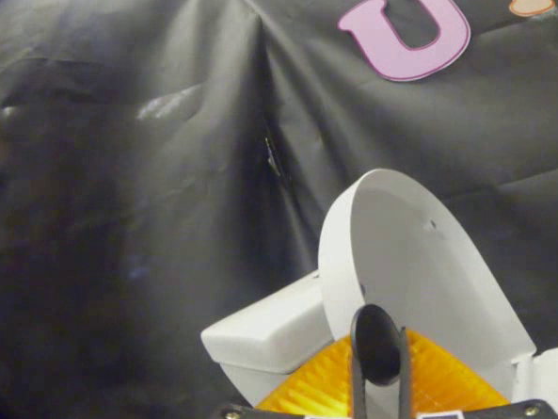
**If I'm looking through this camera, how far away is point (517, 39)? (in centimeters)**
Approximately 40.8 cm.

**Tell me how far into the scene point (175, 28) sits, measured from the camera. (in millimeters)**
Approximately 738 mm.

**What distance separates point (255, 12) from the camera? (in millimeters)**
Approximately 843 mm.

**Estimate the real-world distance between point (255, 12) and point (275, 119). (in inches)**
Approximately 19.6 in.

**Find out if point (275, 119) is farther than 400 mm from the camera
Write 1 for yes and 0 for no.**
1

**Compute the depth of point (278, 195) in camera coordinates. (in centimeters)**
Approximately 73.6 cm.

